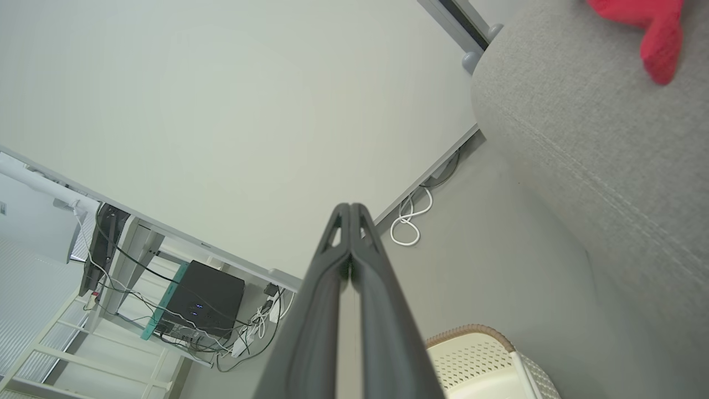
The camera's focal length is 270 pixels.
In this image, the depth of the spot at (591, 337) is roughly 39.6 centimeters.
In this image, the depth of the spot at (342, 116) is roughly 71.5 centimeters.
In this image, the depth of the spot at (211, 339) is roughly 178.9 centimeters.
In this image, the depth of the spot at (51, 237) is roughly 106.2 centimeters.
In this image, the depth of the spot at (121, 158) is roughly 75.4 centimeters.
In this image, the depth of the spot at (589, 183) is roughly 19.2 centimeters.
